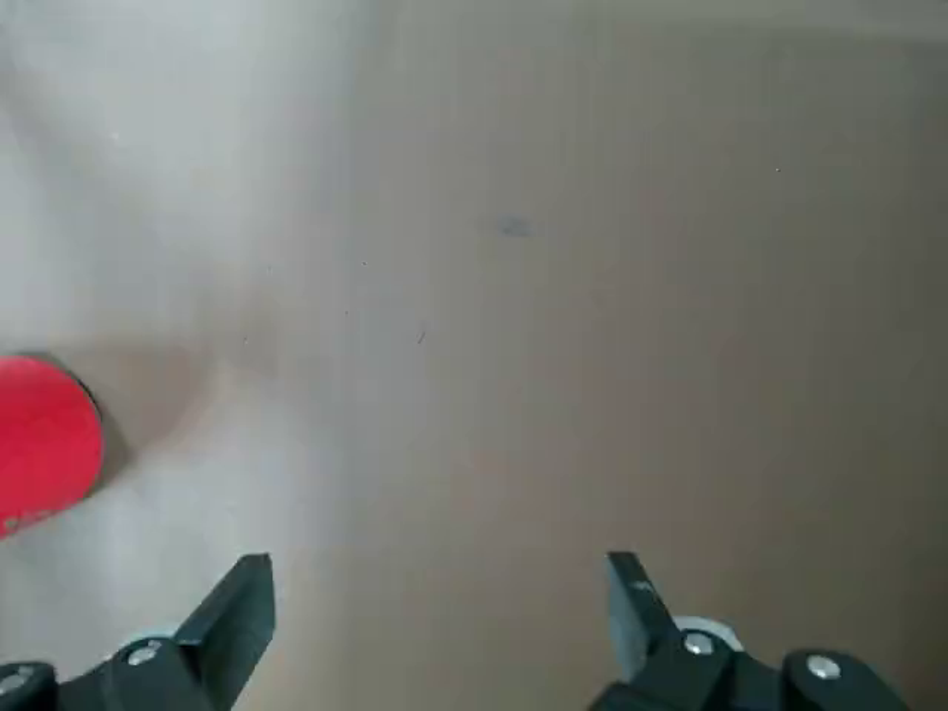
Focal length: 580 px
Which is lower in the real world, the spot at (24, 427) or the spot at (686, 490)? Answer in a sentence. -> The one that's lower is the spot at (686, 490).
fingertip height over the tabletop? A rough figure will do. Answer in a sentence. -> The fingertips are 466 millimetres off the tabletop.
